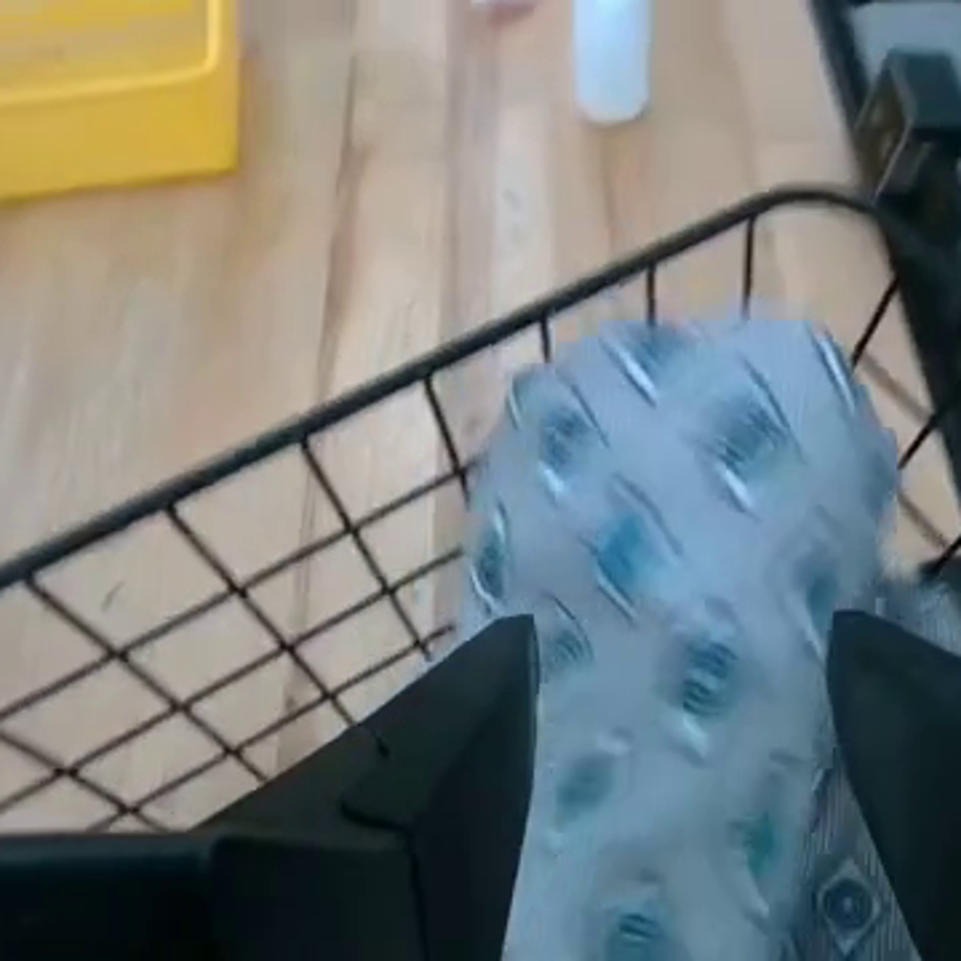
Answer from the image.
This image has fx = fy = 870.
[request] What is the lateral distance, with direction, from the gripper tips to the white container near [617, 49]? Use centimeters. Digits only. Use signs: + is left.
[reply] 0.6
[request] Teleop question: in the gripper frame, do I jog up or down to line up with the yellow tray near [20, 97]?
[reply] up
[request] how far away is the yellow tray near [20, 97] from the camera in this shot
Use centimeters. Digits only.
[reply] 32.5
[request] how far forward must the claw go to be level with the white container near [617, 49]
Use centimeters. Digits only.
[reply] 31.5
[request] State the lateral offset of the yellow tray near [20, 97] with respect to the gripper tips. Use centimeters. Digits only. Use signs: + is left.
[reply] 23.3
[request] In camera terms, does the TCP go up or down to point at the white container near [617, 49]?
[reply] up
